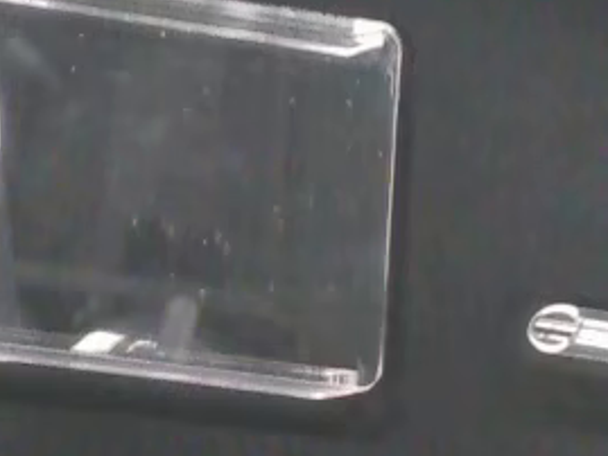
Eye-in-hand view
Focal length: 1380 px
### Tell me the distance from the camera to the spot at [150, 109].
32.8 cm

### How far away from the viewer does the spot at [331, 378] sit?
31.0 cm

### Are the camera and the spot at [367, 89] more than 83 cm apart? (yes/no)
no

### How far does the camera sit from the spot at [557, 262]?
33.1 cm

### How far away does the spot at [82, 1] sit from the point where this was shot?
33.6 cm

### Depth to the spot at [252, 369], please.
30.8 cm

